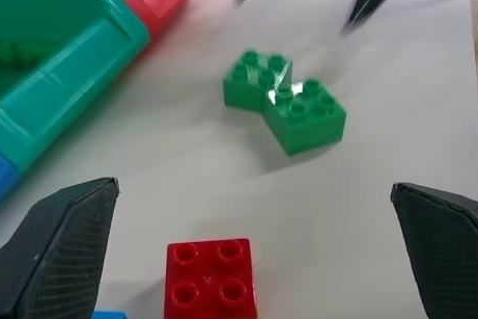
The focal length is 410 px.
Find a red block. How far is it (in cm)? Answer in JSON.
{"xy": [212, 289], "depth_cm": 14.6}
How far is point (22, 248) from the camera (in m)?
0.066
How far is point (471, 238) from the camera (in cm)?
7.2
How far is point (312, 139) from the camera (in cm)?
21.4
